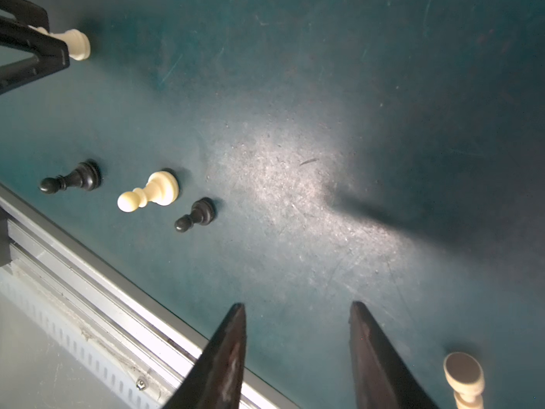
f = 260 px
[request] Is the gripper located left or right of the aluminium rail at <93, 266> in the camera view?
[reply] Right
[request] With the gripper held still, would the cream pawn at <150, 192> need to move right to line up with it?
[reply] Yes
[request] In the displayed image, does the aluminium rail at <93, 266> lie down or up relative to the cream pawn at <150, 192>?
[reply] Down
